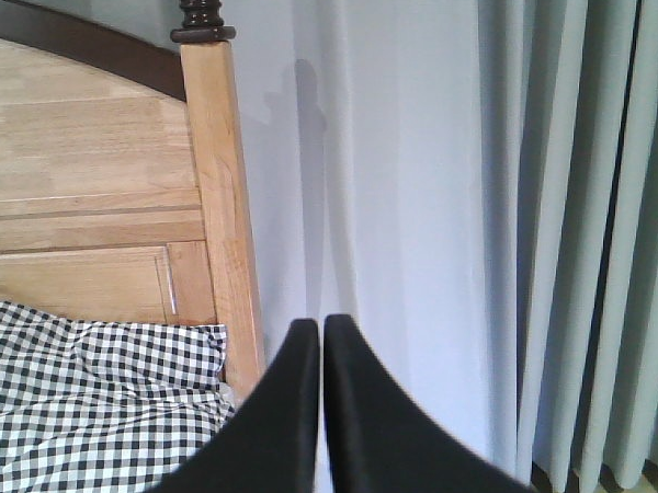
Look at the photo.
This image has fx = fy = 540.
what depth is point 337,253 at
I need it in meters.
0.946 meters
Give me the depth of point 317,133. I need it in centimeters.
90.9 centimeters
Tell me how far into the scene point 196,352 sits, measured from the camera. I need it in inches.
34.8 inches
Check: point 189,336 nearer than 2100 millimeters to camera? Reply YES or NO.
YES
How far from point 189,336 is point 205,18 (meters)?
0.491 meters
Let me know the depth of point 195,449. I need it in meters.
0.727 meters
